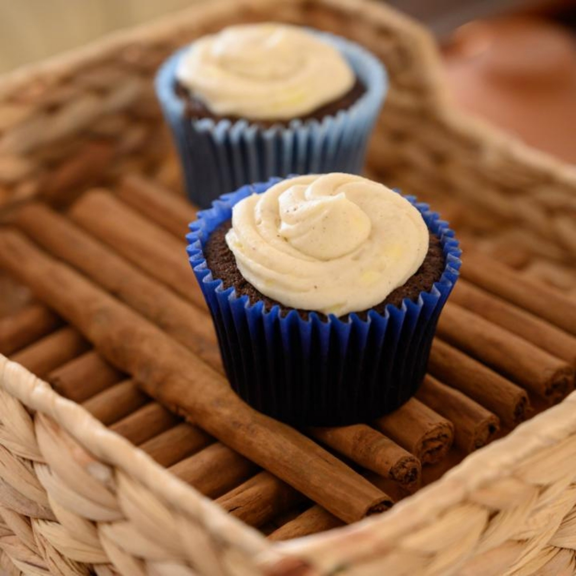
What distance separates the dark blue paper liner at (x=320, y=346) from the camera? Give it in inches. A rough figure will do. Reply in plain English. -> The estimated depth of the dark blue paper liner at (x=320, y=346) from the camera is 14in.
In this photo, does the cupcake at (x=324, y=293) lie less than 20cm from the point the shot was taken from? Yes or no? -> no
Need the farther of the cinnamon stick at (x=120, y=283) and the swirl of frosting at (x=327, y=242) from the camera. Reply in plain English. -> Of the two, the cinnamon stick at (x=120, y=283) and the swirl of frosting at (x=327, y=242), the farther is the cinnamon stick.
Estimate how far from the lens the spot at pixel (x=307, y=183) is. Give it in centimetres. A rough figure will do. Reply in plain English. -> The spot at pixel (x=307, y=183) appears at a camera distance of 38cm.
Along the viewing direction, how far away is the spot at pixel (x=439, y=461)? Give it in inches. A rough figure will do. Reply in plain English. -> The z-distance from the camera to the spot at pixel (x=439, y=461) is 15in.
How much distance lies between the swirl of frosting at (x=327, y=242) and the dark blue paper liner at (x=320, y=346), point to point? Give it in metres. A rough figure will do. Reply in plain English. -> The Euclidean distance from the swirl of frosting at (x=327, y=242) to the dark blue paper liner at (x=320, y=346) measures 0.03m.
